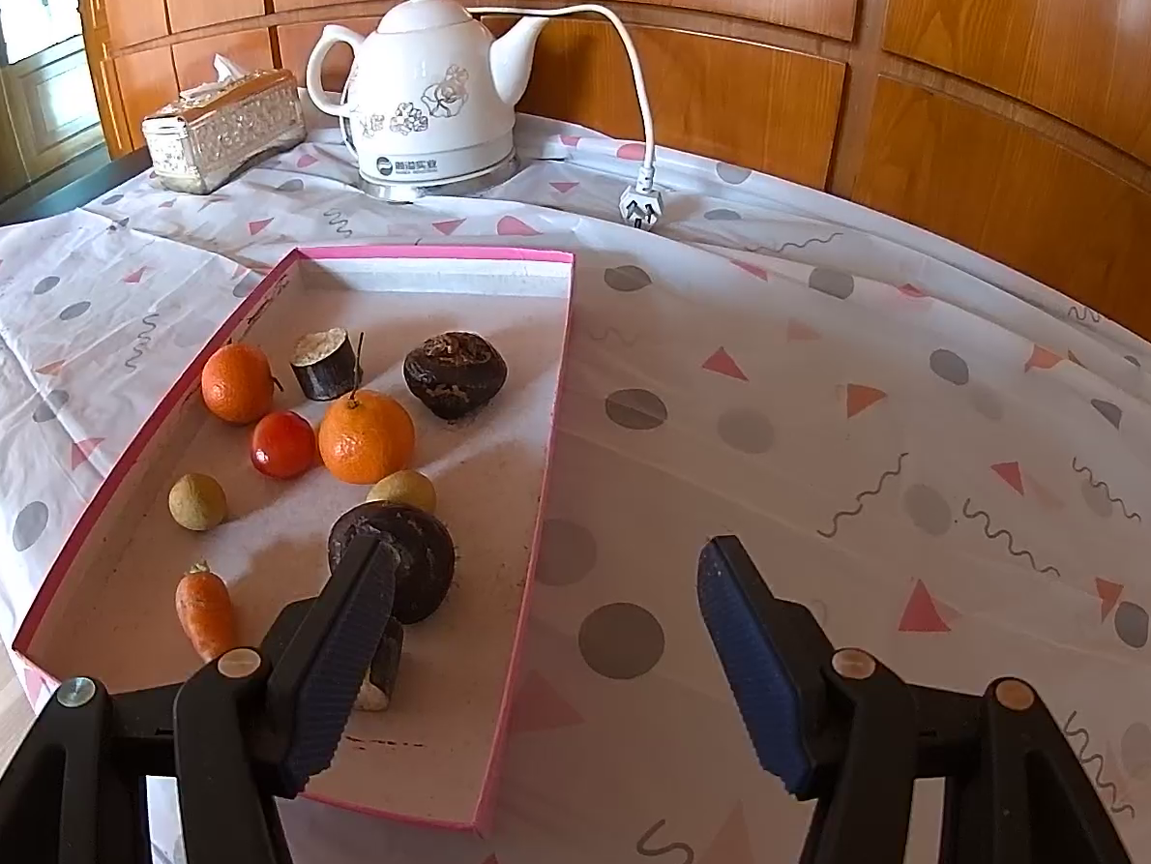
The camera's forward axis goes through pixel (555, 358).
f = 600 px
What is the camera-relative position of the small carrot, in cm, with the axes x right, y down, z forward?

(-12.0, 7.9, 17.7)

